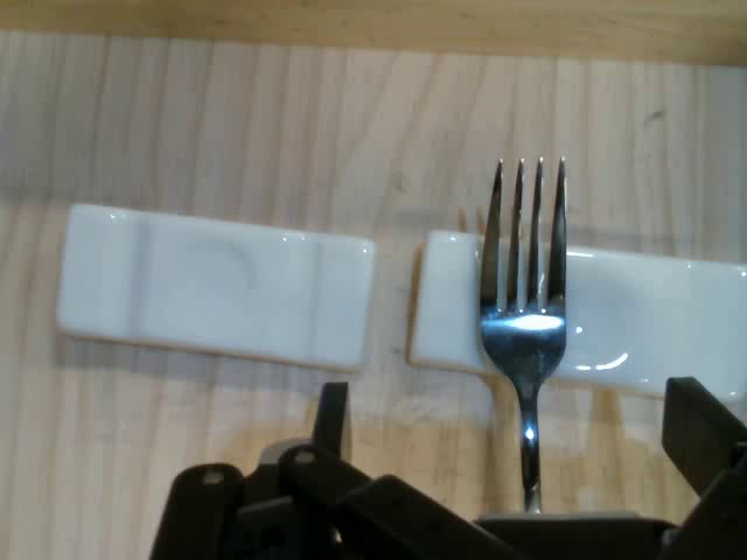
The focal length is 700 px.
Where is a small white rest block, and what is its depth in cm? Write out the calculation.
Pixel: (276, 294)
Edge pixels: (62, 267), (367, 306)
Apparent span = sqrt((367 - 62)**2 + (306 - 267)**2) = 307 px
Actual span ~ 10.2 cm
Distance = focal length * actual span / apparent span = 700 * 10.2 / 307 = 23.3 cm
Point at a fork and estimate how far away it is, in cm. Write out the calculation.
Pixel: (522, 337)
Edge pixels: (482, 335), (565, 335)
Apparent span = 565 - 482 = 83 px
Actual span ~ 2.5 cm
Distance = focal length * actual span / apparent span = 700 * 2.5 / 83 = 21.1 cm
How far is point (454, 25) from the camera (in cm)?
24.4
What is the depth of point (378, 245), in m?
0.249
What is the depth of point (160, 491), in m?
0.239
